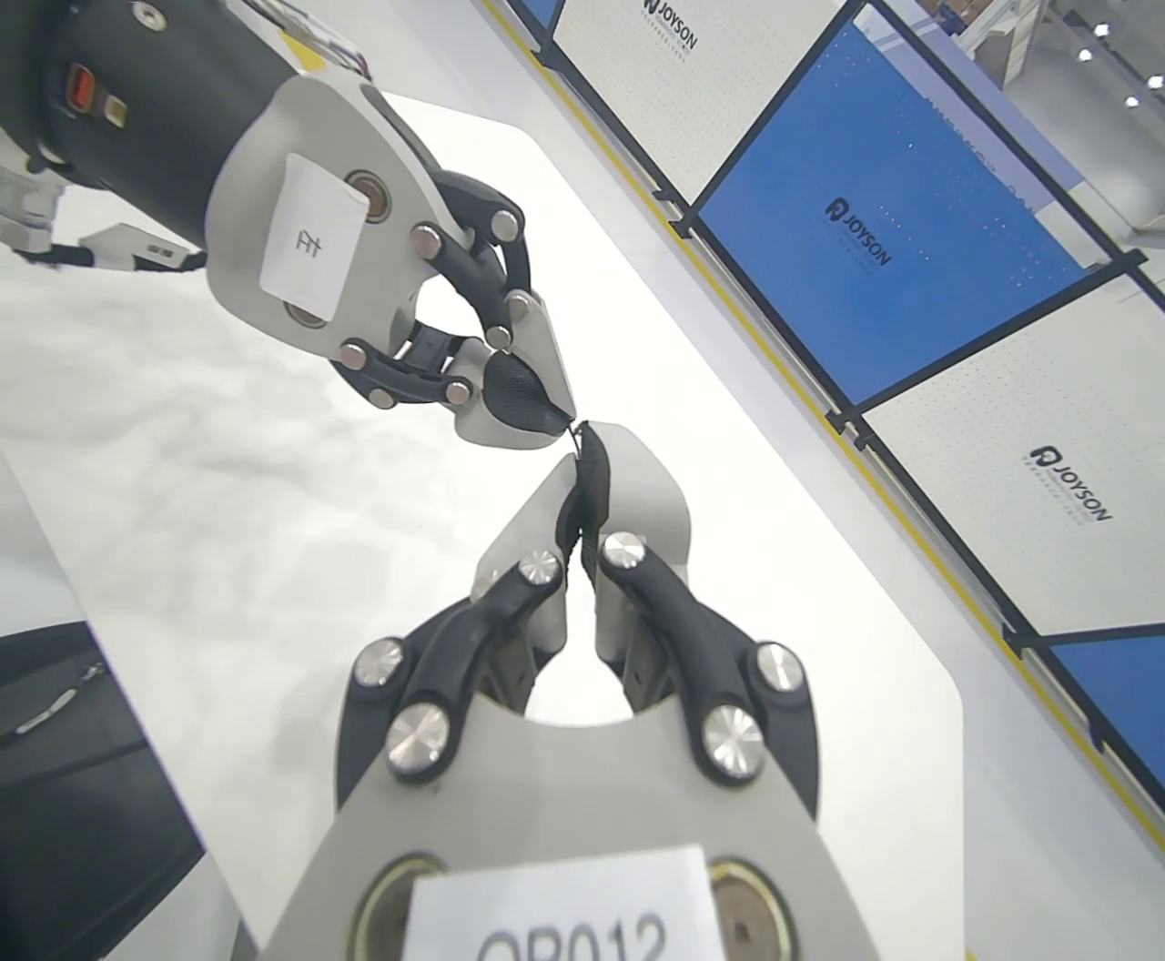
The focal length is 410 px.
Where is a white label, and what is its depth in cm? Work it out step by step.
Pixel: (317, 218)
Opposite edges: (290, 303), (330, 173)
Size in the image = sqrt((330 - 290)**2 + (303 - 173)**2) = 136 px
Actual size ~ 4.0 cm
Distance = focal length * actual size / size in the image = 410 * 4.0 / 136 = 12.1 cm
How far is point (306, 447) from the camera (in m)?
0.26
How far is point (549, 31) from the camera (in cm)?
214.7
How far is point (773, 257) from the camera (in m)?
1.87
